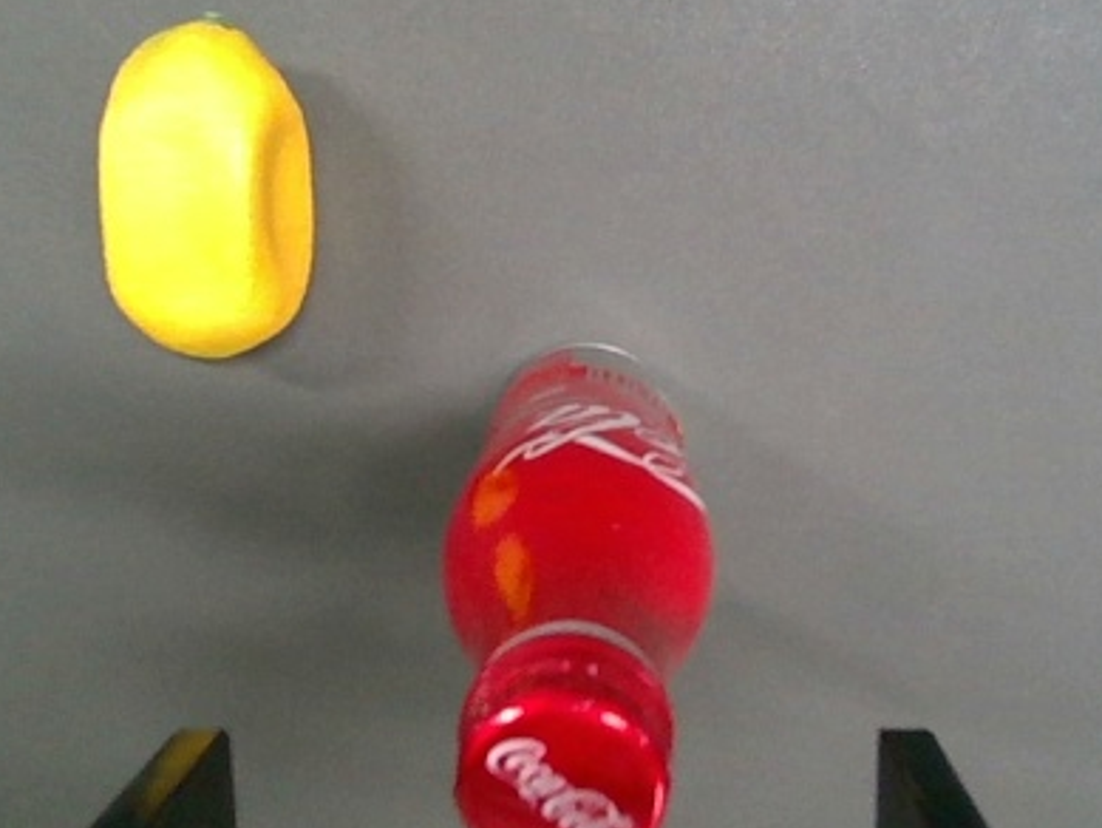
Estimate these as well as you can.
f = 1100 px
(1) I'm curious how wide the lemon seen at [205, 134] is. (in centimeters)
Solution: I'd put it at 4.8 cm.
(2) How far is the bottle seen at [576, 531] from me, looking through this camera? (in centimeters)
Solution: 17.0 cm from the camera.
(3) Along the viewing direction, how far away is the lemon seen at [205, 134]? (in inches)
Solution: Estimated at 9.5 in.
